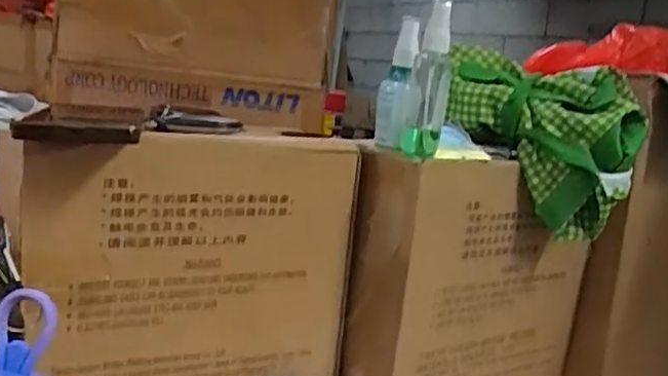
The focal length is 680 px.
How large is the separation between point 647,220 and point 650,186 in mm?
39

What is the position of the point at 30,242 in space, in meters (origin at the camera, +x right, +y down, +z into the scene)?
(-0.231, 0.042, 0.519)

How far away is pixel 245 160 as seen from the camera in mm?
569

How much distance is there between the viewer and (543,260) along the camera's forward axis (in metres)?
0.709

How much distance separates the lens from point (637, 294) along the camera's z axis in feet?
2.499

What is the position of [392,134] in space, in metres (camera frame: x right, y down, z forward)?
(0.056, -0.052, 0.652)

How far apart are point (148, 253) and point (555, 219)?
378 mm

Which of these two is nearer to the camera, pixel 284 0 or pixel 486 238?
pixel 486 238

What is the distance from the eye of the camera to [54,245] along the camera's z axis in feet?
1.729

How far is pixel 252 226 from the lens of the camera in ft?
1.940

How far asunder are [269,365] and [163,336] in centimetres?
10.5

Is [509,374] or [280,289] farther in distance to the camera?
[509,374]

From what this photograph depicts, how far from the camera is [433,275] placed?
620mm

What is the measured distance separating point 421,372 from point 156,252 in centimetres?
26.7

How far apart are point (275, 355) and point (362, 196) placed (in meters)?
0.168

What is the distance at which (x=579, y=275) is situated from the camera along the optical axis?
2.459ft

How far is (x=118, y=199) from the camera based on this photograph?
0.539m

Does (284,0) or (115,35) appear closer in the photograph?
(284,0)

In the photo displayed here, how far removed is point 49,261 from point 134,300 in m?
0.072

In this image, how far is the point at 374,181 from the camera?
2.056 feet

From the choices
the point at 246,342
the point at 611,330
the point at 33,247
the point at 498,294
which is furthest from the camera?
the point at 611,330

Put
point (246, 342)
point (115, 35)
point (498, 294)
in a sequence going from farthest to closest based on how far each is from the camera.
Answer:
point (115, 35) → point (498, 294) → point (246, 342)

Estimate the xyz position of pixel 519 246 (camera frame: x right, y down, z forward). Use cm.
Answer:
(18.8, 5.9, 68.1)
